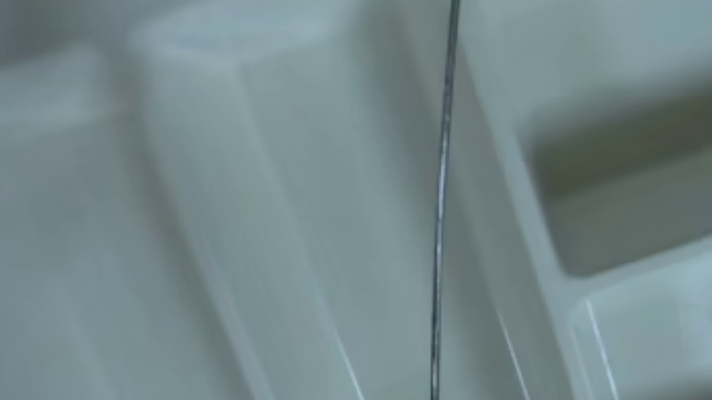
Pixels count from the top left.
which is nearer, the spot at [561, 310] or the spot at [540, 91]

spot at [561, 310]

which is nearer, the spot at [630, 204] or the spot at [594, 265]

spot at [594, 265]

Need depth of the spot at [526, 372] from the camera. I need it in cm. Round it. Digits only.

22

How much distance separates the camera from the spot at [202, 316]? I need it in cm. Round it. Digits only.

23

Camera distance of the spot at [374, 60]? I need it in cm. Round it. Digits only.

21

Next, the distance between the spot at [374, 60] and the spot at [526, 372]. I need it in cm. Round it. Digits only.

11

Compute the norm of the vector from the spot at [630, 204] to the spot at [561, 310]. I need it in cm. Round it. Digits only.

5

